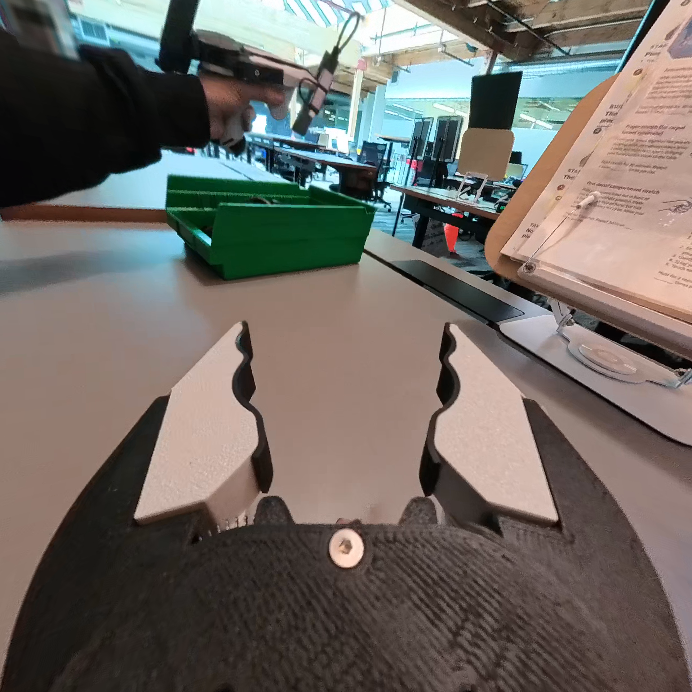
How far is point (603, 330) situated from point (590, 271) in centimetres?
177.8

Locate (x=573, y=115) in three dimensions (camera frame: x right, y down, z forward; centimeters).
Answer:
(25.4, -25.8, 32.4)

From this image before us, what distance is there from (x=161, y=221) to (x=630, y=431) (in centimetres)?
79.1

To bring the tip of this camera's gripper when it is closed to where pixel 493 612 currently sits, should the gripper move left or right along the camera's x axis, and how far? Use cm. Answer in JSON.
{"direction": "right", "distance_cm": 2.2}

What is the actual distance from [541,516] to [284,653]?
0.05m

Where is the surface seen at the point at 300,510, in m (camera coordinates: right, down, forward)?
(-0.027, 0.099, 0.174)

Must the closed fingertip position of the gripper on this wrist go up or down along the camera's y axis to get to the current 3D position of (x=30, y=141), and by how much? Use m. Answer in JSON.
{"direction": "up", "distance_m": 0.171}

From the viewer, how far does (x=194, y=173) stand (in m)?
1.02

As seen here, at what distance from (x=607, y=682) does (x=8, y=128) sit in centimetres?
45.3

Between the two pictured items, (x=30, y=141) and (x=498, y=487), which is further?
(x=30, y=141)

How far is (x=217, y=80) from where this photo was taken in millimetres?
353

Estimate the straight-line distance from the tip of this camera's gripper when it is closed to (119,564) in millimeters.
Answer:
121

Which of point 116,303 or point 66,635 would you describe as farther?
point 116,303

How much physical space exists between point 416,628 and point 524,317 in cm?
51.7

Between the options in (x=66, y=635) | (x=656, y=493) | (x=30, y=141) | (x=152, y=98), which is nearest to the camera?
(x=66, y=635)

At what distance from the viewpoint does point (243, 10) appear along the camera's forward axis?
4615mm

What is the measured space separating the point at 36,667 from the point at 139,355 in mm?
267

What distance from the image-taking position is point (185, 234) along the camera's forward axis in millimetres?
423

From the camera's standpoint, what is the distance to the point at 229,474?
65 millimetres

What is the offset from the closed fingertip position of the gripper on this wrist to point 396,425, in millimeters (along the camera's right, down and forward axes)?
(42, 81, 88)

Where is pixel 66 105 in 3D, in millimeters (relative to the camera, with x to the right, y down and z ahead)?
(-260, -224, 271)

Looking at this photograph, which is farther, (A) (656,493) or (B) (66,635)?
(A) (656,493)

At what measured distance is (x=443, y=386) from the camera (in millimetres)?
103

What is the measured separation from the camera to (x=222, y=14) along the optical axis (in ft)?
14.98

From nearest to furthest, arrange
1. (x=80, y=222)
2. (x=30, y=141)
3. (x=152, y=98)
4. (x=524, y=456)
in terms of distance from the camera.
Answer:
1. (x=524, y=456)
2. (x=30, y=141)
3. (x=152, y=98)
4. (x=80, y=222)

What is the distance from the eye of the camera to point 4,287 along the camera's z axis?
316mm

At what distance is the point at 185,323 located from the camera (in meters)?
0.32
